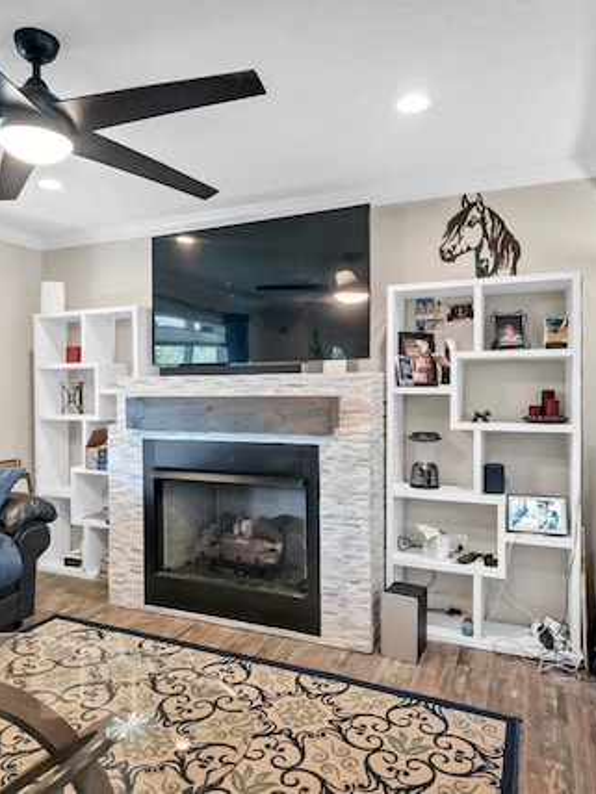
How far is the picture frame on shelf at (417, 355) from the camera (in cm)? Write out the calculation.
Endpoints: (417, 331), (417, 386)
True span ≈ 29.8 cm
Span in the image = 386 − 331 = 55 px
Focal length ≈ 560 px
Depth = focal length × true span / span in the image = 560 × 29.8 / 55 = 303.4 cm
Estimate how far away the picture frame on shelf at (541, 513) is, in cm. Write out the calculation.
Endpoints: (506, 514), (568, 516)
True span ≈ 31.9 cm
Span in the image = √((568 − 506)² + (516 − 514)²) = 62 px
Depth = focal length × true span / span in the image = 560 × 31.9 / 62 = 288.1 cm
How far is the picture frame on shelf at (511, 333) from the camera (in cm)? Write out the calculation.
Endpoints: (509, 312), (509, 349)
True span ≈ 19.2 cm
Span in the image = 349 − 312 = 37 px
Depth = focal length × true span / span in the image = 560 × 19.2 / 37 = 290.6 cm
